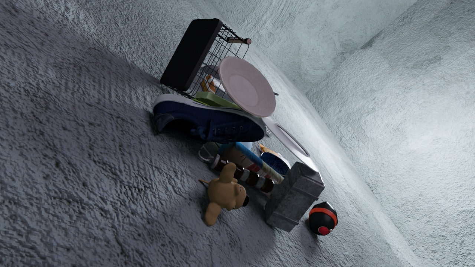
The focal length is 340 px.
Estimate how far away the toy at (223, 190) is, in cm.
73.8
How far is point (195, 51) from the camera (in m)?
0.887
